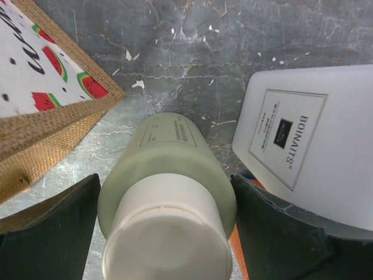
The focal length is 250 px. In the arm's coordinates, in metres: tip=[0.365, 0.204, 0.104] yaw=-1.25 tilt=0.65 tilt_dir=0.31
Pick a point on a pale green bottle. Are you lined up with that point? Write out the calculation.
Pale green bottle: at (167, 154)
Spot straight below the gripper: (164, 183)
Error right in the picture ≈ 0.002 m
Error up in the picture ≈ 0.026 m
Picture right, in the arm's axes = (cos(yaw), sin(yaw)) = (cos(-1.25), sin(-1.25)) = (0.315, -0.949)
Picture up, in the arm's axes = (-sin(yaw), cos(yaw)) = (0.949, 0.315)
Move = error right · picture right + error up · picture up = 0.002 · (0.315, -0.949) + 0.026 · (0.949, 0.315) = (0.025, 0.006) m
Goal = tip + move = (0.365, 0.204) + (0.025, 0.006) = (0.390, 0.210) m
Length of the move = √(0.025² + 0.006²) = 0.026 m
Lined up (within 0.02 m)? 0.026 ≥ 0.02, so no
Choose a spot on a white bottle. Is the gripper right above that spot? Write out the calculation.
White bottle: at (309, 141)
Spot straight below the gripper: (164, 183)
Error right in the picture ≈ 0.067 m
Error up in the picture ≈ 0.030 m
Picture right, in the arm's axes = (cos(yaw), sin(yaw)) = (cos(-1.25), sin(-1.25)) = (0.315, -0.949)
Picture up, in the arm's axes = (-sin(yaw), cos(yaw)) = (0.949, 0.315)
Move = error right · picture right + error up · picture up = 0.067 · (0.315, -0.949) + 0.030 · (0.949, 0.315) = (0.050, -0.054) m
Goal = tip + move = (0.365, 0.204) + (0.050, -0.054) = (0.415, 0.150) m
Length of the move = √(0.050² + (-0.054)²) = 0.074 m
Lined up (within 0.02 m)? 0.074 ≥ 0.02, so no
